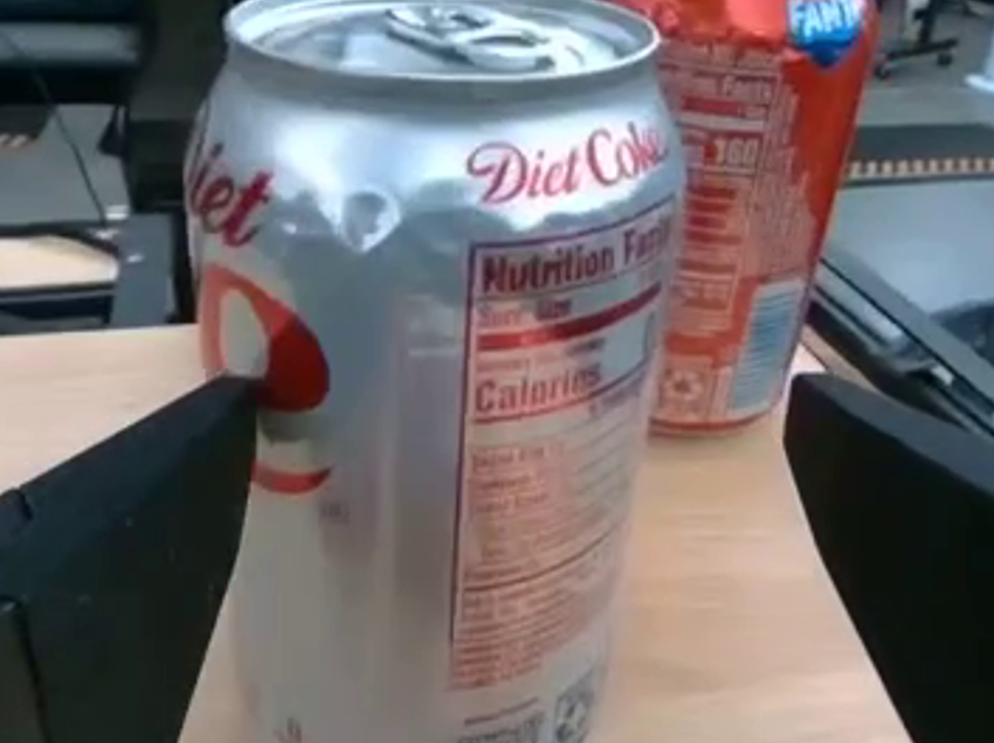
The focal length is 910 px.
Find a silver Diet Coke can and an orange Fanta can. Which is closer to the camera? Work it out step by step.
Silver Diet Coke can: at (454, 327), depth ≈ 10.4 cm
Orange Fanta can: at (750, 161), depth ≈ 19.7 cm
Compare the depths: 10.4 < 19.7
Answer: silver Diet Coke can
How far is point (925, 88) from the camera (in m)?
4.076
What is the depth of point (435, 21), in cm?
11.9
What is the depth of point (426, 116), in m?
0.102
